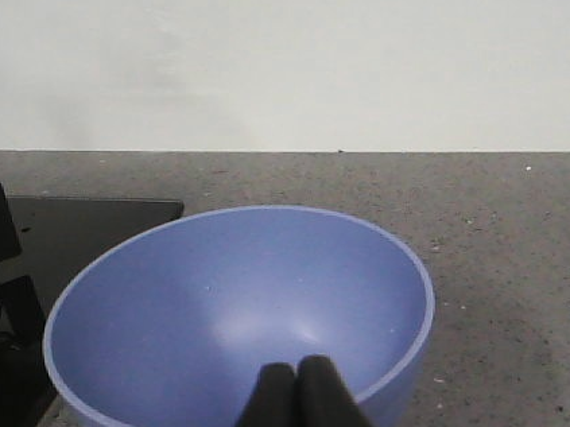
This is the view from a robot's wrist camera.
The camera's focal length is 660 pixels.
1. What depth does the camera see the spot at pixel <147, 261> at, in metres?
0.304 metres
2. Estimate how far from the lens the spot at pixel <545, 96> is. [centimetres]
50.9 centimetres
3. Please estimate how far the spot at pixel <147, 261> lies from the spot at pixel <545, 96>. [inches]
13.9 inches
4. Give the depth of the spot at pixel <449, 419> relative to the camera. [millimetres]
289 millimetres
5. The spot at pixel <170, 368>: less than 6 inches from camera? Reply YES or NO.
NO
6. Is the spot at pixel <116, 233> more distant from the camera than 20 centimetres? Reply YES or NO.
YES
